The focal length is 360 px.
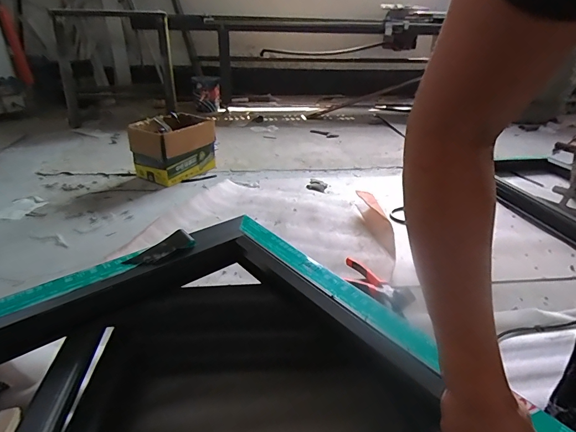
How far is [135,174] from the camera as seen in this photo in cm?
177.4

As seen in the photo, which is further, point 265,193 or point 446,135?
point 265,193

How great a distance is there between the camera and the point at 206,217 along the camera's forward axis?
131.7cm

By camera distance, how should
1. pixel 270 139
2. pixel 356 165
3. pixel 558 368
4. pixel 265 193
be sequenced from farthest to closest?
pixel 270 139, pixel 356 165, pixel 265 193, pixel 558 368

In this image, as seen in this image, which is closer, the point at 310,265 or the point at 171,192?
the point at 310,265

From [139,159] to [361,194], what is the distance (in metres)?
1.024

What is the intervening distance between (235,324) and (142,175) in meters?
1.287

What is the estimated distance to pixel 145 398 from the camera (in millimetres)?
688

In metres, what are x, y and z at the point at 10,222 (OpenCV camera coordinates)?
(-0.988, 0.025, 1.294)

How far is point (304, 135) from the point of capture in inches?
101.29

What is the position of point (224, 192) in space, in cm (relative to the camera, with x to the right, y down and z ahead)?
(-27.1, -10.0, 154.1)

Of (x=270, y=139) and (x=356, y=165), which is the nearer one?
(x=356, y=165)

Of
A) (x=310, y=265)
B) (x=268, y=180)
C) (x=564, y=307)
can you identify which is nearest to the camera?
(x=310, y=265)

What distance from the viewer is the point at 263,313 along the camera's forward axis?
0.659 meters

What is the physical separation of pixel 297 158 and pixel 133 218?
1.031 meters

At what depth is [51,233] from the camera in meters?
1.253

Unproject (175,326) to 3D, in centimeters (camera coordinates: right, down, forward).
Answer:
(-20.4, 20.1, 66.2)

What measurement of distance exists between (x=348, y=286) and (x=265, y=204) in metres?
0.931

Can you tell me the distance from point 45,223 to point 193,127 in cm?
70.8

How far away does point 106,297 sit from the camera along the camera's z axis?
21.73 inches

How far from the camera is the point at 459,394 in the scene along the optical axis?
0.307 meters

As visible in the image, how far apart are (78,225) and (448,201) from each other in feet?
4.467

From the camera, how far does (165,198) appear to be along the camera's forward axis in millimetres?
1540
